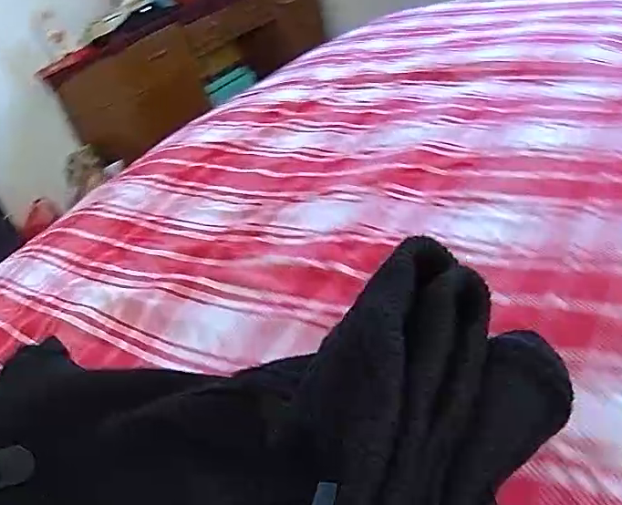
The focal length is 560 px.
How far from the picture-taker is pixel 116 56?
1.85 metres

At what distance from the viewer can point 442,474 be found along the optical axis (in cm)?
9.5

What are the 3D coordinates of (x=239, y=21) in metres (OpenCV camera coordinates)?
(-0.330, -0.998, 2.263)

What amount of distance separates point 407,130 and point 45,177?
2037 mm

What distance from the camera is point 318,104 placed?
837 mm

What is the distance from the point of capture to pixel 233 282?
48.3 centimetres

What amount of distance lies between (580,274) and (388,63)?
70.3cm

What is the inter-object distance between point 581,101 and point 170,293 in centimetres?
49.7

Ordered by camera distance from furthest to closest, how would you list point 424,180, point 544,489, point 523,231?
point 424,180 > point 523,231 > point 544,489

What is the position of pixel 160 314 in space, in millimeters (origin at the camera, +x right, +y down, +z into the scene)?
(-134, 51, 484)

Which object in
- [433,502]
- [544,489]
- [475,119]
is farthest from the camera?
[475,119]

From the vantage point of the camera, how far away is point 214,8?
216.5cm

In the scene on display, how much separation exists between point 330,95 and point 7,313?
56.0 cm

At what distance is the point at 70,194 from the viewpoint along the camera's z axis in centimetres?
226.6

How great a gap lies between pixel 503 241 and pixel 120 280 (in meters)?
0.38

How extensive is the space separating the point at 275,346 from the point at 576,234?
23.5 cm

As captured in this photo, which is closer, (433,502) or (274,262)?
(433,502)

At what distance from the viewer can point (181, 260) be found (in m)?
0.56

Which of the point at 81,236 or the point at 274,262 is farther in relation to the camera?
the point at 81,236

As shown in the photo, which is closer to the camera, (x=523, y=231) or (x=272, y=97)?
(x=523, y=231)

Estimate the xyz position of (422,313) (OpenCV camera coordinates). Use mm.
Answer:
(24, 13, 119)

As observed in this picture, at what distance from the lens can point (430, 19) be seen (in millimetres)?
1225

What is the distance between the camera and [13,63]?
203.9 centimetres
